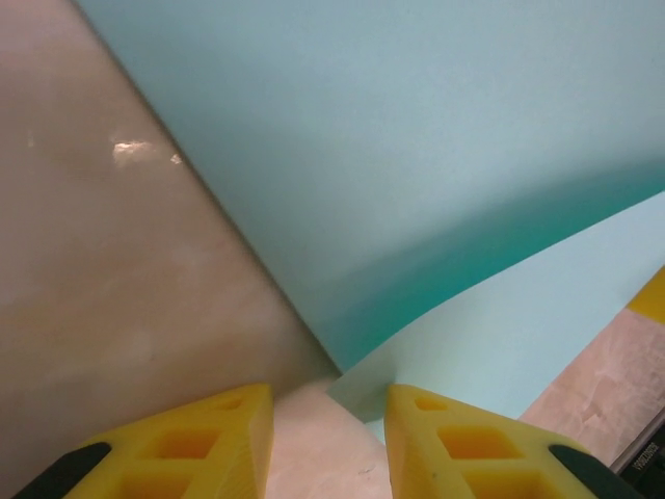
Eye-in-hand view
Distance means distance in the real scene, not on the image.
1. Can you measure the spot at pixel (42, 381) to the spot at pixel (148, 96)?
5.0 cm
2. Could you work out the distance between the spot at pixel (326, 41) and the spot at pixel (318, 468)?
10.4 cm
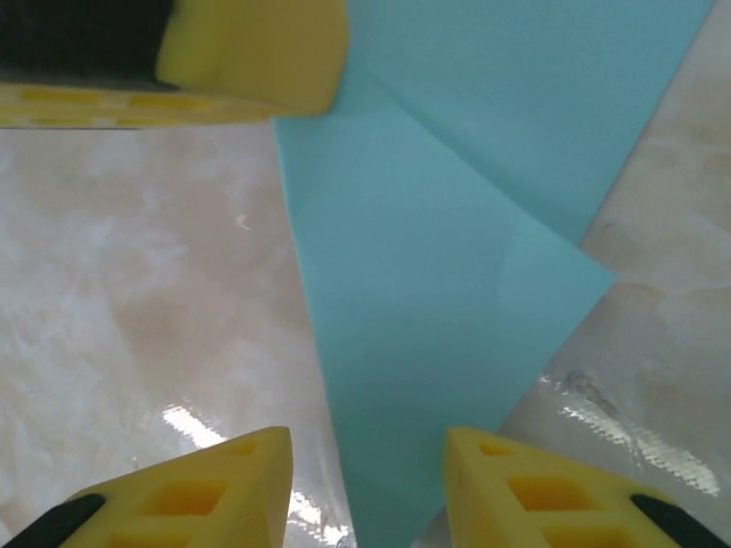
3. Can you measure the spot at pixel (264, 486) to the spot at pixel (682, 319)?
10.6 cm
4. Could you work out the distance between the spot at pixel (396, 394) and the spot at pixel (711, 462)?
7.7 cm
